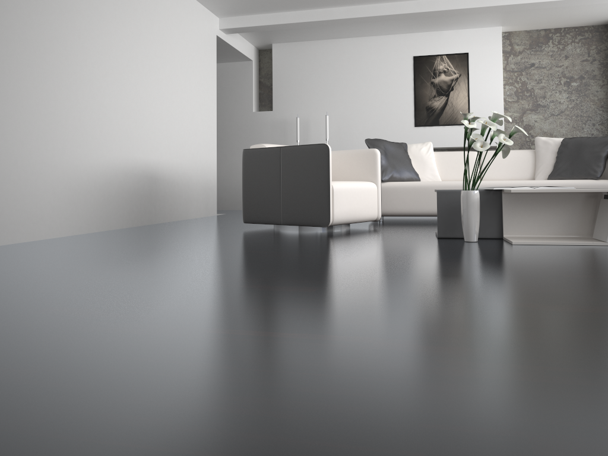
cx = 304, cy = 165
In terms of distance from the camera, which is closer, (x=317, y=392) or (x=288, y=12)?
(x=317, y=392)

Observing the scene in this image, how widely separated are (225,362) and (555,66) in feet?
24.2

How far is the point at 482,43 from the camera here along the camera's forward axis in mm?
7173

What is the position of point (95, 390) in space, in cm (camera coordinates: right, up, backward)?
(-36, -38, -89)

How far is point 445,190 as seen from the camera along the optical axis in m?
3.40

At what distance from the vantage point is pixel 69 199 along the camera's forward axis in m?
3.83

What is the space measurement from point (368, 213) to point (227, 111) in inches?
171

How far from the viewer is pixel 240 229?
427 cm

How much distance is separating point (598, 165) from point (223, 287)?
4.14 meters

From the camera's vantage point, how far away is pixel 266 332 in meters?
1.23

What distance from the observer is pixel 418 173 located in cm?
535

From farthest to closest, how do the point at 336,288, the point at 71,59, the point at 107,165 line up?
the point at 107,165 → the point at 71,59 → the point at 336,288

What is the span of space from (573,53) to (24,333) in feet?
24.9

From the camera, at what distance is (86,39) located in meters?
4.06

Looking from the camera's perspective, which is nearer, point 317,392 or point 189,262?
point 317,392

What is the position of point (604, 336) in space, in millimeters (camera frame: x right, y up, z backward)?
(678, -386, -1179)

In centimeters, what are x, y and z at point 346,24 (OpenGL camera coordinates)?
(57, 188, -698)

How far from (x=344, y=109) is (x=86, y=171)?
4292mm

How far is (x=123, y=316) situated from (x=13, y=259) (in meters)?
1.52

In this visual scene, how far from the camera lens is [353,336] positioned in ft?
3.92

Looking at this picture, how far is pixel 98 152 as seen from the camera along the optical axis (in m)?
4.18

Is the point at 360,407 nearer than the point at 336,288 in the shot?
Yes

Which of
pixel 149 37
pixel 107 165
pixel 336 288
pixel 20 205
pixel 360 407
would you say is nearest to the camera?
pixel 360 407
